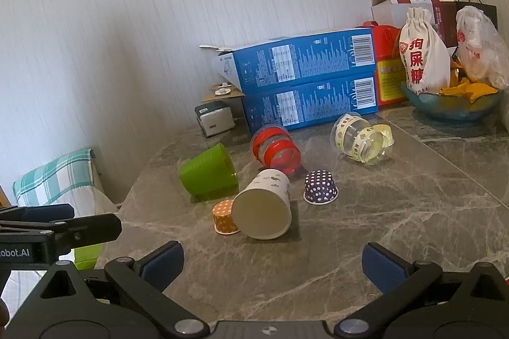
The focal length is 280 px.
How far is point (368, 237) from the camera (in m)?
0.302
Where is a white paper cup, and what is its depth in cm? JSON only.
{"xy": [262, 202], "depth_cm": 31.9}
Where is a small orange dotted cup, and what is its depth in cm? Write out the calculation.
Pixel: (224, 216)
Edges: (221, 201), (227, 234)
Apparent size = √((227 − 221)² + (234 − 201)²) = 34 px
Real size ≈ 4.7 cm
Depth = focal length × real size ÷ apparent size = 280 × 4.7 ÷ 34 = 38.7 cm
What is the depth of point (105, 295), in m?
0.076
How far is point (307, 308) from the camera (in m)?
0.242
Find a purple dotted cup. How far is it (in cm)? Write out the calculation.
Pixel: (319, 187)
Edges: (321, 170), (321, 205)
Apparent size = 205 − 170 = 35 px
Real size ≈ 5.0 cm
Depth = focal length × real size ÷ apparent size = 280 × 5.0 ÷ 35 = 40.0 cm
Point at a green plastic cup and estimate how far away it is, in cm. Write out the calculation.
Pixel: (209, 175)
Edges: (199, 154), (214, 191)
Apparent size = √((214 − 199)² + (191 − 154)²) = 40 px
Real size ≈ 6.4 cm
Depth = focal length × real size ÷ apparent size = 280 × 6.4 ÷ 40 = 44.8 cm
